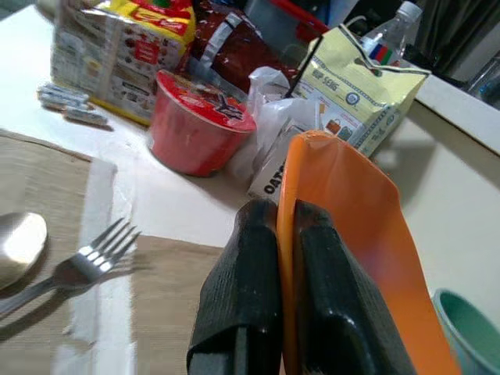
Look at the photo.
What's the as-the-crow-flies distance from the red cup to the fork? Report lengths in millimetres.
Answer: Around 168 mm.
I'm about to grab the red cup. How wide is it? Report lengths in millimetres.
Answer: Around 106 mm.
